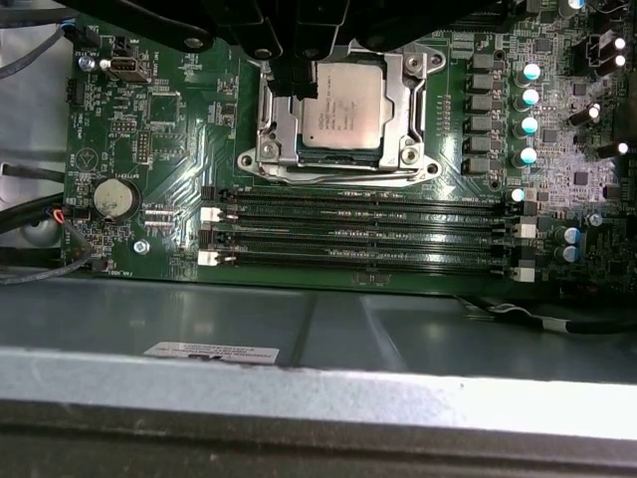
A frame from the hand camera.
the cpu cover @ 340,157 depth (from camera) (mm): 197
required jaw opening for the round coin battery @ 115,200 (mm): 24
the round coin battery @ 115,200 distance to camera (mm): 198
